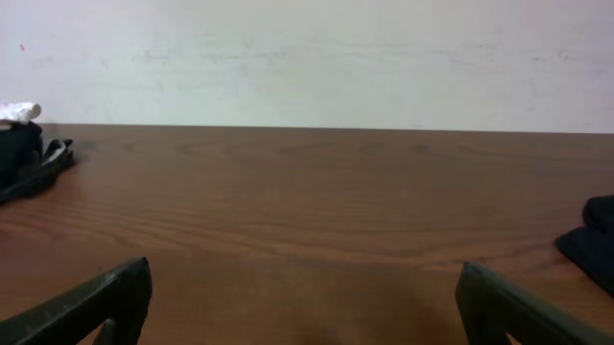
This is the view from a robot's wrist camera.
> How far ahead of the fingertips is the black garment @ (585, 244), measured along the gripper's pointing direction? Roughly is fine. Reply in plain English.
For the fingertips to be even with the black garment @ (585, 244), the arm must advance 18 cm.
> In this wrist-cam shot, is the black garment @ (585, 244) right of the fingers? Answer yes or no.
Yes.
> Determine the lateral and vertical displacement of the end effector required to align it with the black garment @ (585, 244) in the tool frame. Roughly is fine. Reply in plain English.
The sideways and vertical offset from the gripper's axis to the black garment @ (585, 244) is 28 cm right and 12 cm down.
